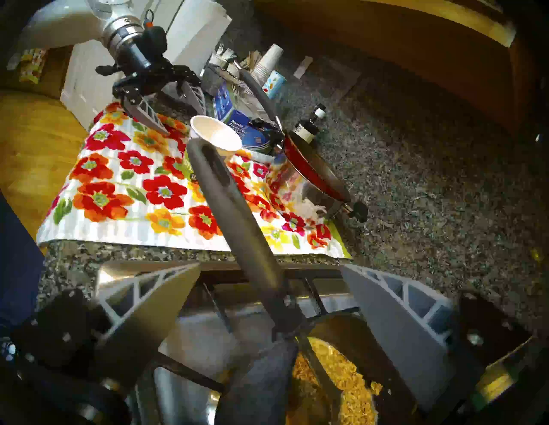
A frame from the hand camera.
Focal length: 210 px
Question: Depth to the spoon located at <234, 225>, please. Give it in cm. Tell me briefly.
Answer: 10.8 cm from the camera.

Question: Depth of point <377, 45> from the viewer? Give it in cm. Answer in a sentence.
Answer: Its depth is about 52.9 cm.

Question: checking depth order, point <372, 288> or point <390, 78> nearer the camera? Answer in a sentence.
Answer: Point <372, 288> is the nearer one.

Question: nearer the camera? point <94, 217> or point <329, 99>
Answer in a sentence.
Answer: Point <94, 217> is nearer.

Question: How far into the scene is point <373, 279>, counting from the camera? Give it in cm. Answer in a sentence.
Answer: It's 8.6 cm away.

